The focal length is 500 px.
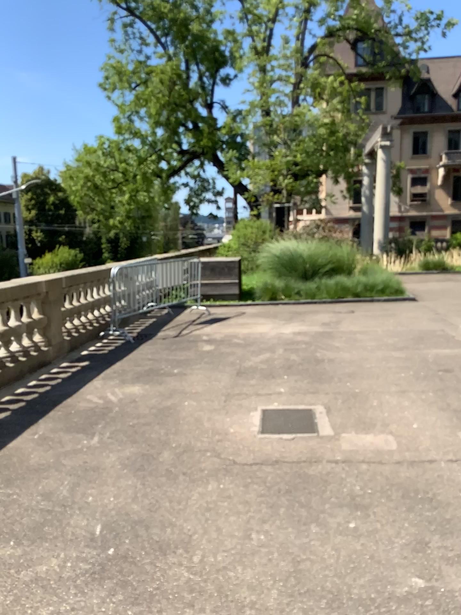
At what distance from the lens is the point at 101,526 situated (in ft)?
8.73

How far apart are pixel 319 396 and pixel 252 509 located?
1.83 metres

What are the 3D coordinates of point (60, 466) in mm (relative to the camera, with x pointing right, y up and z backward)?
(-1146, -1117, -3402)

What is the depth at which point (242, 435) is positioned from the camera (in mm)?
3744

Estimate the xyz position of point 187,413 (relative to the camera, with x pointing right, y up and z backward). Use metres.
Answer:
(-0.36, -0.95, -4.25)

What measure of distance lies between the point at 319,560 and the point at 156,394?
277 cm

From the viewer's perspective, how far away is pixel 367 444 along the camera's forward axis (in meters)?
3.42

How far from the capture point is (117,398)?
15.6 ft

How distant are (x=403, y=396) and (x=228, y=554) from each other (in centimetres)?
241

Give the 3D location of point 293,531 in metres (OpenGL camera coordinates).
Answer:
(0.32, -1.15, -2.52)

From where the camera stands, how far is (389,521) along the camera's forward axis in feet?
8.36

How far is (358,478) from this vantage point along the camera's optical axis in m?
3.00

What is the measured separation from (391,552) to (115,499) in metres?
1.53

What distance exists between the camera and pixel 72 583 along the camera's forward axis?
2225mm

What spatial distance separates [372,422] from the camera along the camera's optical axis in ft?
12.3

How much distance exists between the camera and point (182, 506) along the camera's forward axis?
2803 millimetres
